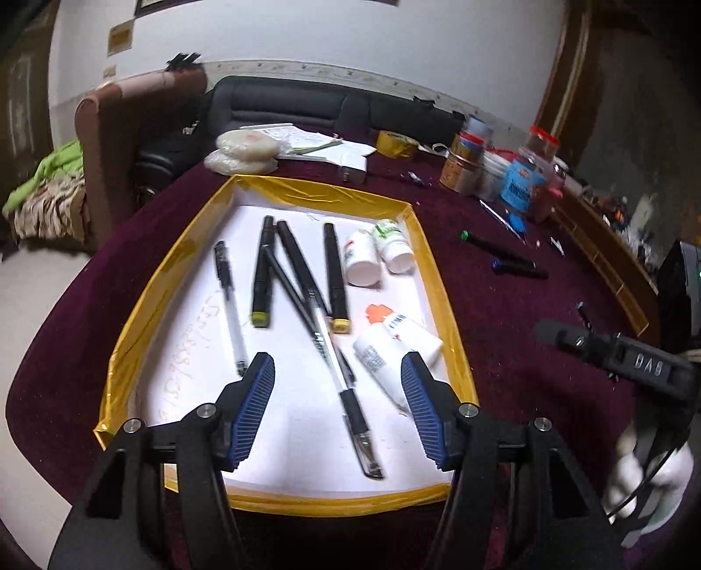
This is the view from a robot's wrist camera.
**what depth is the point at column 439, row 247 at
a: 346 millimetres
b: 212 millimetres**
a

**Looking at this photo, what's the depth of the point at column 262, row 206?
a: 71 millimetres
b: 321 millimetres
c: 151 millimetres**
b

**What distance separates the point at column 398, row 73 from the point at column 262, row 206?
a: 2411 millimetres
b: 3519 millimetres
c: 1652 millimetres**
c

